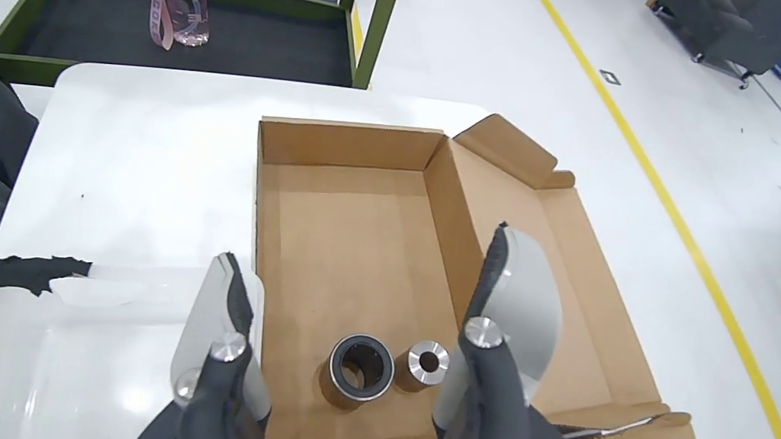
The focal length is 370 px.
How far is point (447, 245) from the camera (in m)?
0.42
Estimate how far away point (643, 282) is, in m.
1.34
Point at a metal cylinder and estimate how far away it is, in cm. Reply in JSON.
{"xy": [422, 366], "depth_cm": 33.1}
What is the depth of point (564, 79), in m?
1.89
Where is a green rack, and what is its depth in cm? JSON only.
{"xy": [265, 31], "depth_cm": 82.3}
